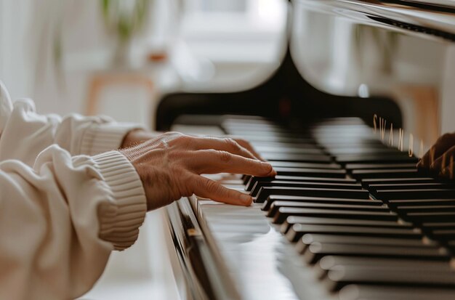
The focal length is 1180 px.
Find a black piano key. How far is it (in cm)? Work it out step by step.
Pixel: (373, 251)
Edge pixels: (304, 251), (445, 253)
Span in pixels = sqrt((445 - 304)**2 + (253 - 251)**2) = 141 px
Physical span ~ 8.5 cm
Depth = focal length * physical span / span in pixels = 1180 * 8.5 / 141 = 71.1 cm
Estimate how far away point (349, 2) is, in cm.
95.9
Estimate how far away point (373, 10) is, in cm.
89.1
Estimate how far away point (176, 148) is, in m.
0.87
